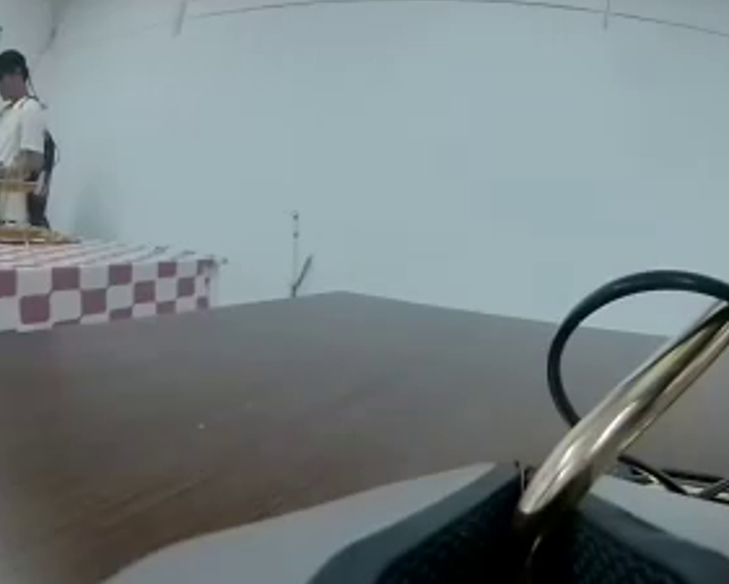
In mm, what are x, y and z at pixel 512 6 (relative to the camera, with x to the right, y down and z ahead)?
(599, -1384, 1516)

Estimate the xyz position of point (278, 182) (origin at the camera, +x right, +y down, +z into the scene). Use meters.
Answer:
(-0.452, -0.543, 2.070)

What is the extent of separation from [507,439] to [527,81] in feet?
5.850

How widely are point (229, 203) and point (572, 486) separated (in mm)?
2321

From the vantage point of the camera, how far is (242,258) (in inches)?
86.73

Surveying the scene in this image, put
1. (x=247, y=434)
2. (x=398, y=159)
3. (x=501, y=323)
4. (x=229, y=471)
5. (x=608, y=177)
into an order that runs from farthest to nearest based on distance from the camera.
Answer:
(x=398, y=159) → (x=608, y=177) → (x=501, y=323) → (x=247, y=434) → (x=229, y=471)

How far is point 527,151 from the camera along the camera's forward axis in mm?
1573

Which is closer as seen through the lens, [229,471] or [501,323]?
[229,471]

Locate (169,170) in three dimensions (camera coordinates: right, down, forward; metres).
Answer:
(-1.179, -0.679, 2.355)

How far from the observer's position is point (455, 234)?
1.748 meters

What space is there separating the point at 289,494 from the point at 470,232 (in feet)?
5.386

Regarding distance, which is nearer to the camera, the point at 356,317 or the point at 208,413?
the point at 208,413

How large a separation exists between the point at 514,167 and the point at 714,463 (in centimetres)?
164.8

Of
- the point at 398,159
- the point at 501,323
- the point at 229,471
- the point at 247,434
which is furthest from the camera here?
the point at 398,159

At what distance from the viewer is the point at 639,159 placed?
1373 mm

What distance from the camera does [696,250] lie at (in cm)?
131.1

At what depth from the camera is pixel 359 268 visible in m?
1.948

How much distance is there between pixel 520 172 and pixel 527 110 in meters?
0.300

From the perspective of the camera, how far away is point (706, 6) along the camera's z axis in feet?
3.652

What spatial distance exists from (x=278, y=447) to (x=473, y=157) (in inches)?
65.90

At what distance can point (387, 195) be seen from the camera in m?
1.852

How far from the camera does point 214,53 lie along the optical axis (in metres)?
2.179
